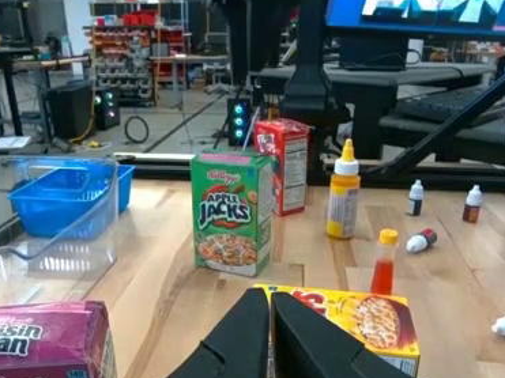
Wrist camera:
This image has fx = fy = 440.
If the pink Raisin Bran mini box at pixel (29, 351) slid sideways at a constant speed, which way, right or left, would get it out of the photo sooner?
Left
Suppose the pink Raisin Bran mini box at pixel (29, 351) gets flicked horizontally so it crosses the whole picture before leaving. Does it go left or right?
Right
